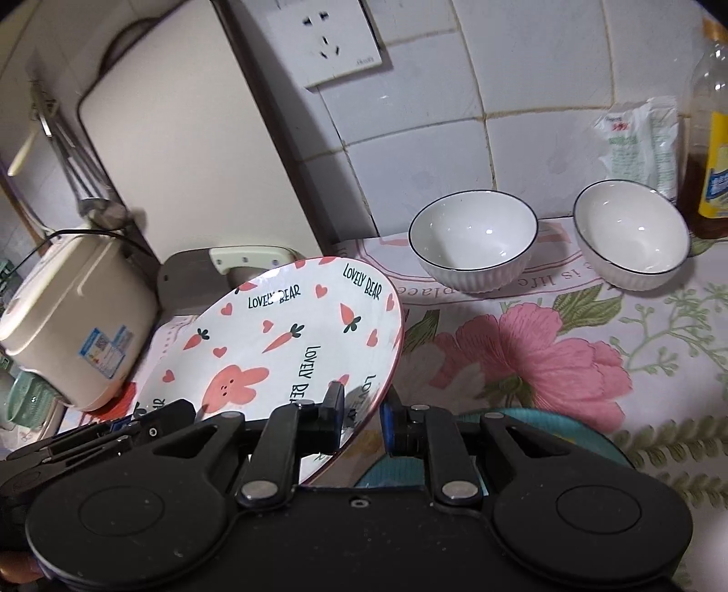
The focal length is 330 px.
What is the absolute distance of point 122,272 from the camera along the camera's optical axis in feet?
1.377

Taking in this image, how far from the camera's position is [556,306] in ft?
0.871

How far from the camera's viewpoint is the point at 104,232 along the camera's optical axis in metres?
0.370

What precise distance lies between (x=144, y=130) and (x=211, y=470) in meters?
0.409

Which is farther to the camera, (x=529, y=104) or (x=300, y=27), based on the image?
(x=529, y=104)

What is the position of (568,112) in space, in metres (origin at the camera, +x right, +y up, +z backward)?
(0.211, 0.204, -0.245)

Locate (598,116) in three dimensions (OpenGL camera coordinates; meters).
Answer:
(0.245, 0.204, -0.235)

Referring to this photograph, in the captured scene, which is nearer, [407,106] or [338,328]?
[338,328]

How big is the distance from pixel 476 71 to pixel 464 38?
36mm

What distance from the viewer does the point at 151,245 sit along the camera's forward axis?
16.66 inches

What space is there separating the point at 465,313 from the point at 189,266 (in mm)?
350

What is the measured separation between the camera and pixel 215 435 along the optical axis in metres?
0.078

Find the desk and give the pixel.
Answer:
(569, 346)

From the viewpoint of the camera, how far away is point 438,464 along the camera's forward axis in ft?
0.220

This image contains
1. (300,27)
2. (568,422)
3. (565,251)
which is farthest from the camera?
(565,251)

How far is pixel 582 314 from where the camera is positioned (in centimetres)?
25.0

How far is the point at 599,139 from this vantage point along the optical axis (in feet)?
0.759
